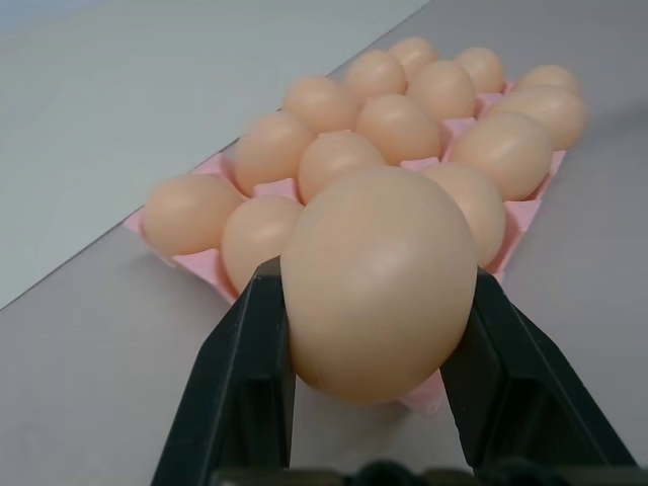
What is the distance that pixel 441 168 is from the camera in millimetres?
143

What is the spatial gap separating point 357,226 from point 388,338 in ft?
0.06

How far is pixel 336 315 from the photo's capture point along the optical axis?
0.216 ft

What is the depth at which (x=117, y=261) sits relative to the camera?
18.3cm

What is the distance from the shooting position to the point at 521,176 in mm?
155

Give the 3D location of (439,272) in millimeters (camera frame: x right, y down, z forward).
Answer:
(19, 5, 67)

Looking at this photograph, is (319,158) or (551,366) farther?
(319,158)

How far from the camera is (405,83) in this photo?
22.5cm

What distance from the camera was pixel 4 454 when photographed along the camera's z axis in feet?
0.40

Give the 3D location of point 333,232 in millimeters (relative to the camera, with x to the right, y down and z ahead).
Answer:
(2, -2, 70)

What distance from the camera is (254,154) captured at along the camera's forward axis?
0.16m

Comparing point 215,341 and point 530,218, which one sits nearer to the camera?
point 215,341

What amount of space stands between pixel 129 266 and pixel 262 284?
0.13 m

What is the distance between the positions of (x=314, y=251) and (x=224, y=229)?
0.07 metres

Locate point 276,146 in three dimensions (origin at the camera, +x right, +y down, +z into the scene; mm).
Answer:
(-20, -41, 164)

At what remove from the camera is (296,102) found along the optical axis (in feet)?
0.63

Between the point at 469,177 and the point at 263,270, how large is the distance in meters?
0.09

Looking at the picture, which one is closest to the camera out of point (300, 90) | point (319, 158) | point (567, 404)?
point (567, 404)

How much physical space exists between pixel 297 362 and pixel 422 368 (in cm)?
2.2

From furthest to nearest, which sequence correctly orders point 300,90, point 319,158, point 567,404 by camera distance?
point 300,90, point 319,158, point 567,404

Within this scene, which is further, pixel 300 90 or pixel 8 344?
pixel 300 90

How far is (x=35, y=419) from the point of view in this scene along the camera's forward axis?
0.425ft

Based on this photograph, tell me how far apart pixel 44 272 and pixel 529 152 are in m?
0.21
